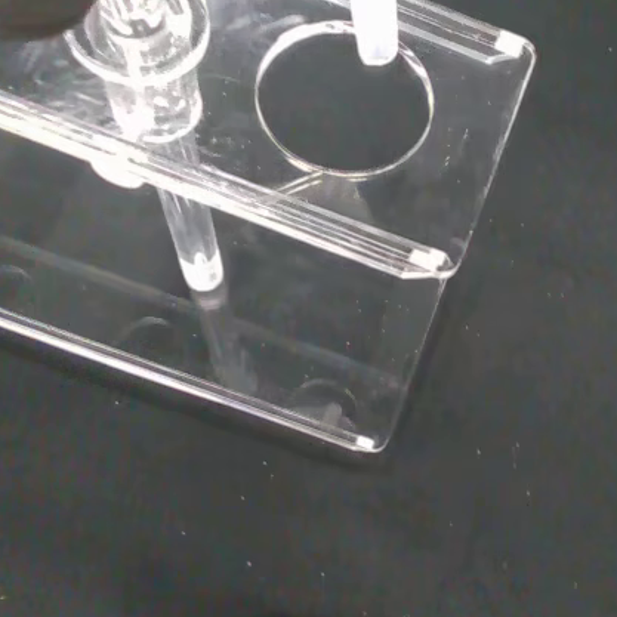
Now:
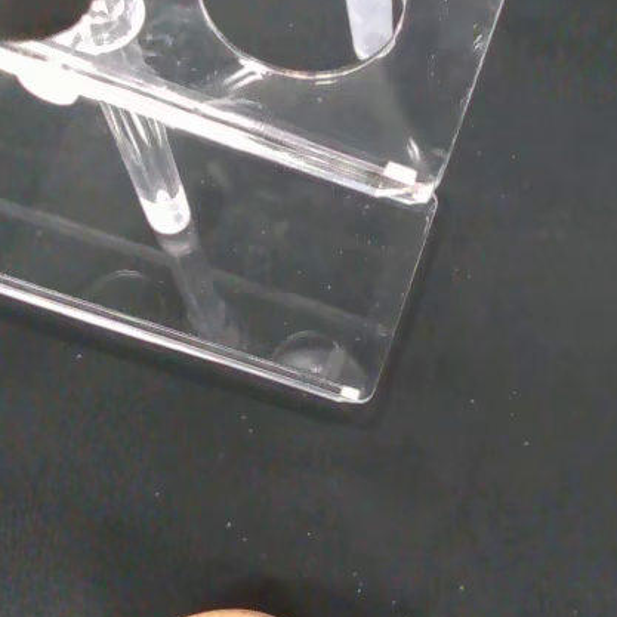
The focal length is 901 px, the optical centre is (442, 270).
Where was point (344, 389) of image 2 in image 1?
[359, 439]
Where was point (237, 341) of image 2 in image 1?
[256, 386]
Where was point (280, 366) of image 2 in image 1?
[300, 415]
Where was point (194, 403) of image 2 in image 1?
[220, 448]
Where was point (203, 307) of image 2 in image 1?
[226, 355]
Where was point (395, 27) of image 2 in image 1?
[423, 131]
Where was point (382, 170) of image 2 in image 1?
[408, 256]
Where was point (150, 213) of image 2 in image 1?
[187, 273]
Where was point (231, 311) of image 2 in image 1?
[256, 362]
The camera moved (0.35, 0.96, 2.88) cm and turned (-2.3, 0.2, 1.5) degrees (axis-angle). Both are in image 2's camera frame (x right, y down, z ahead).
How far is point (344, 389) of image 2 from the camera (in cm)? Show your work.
Match in image 1: (359, 439)
Lens distortion: small
Corrected for the turn = (359, 439) rotated by (2.3, -0.2, -1.5) degrees = (360, 404)
Disparity in x = 360 - 344 = 16 px
Pixels from centre = 360 - 442 = -82 px
Depth = (focal length * move right - pixels from centre * move ahead) / disparity = (901 * 0.35 - (-82) * 2.88) / 16 = (315.35 - (-236.16)) / 16 = 551.51 / 16 = 34.5 cm
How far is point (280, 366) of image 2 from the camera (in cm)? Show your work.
Match in image 1: (300, 415)
Lens distortion: small
Corrected for the turn = (300, 415) rotated by (2.3, -0.2, -1.5) degrees = (301, 382)
Disparity in x = 301 - 280 = 21 px
Pixels from centre = 301 - 442 = -141 px
Depth = (focal length * move right - pixels from centre * move ahead) / disparity = (901 * 0.35 - (-141) * 2.88) / 21 = (315.35 - (-406.08)) / 21 = 721.43 / 21 = 34.4 cm
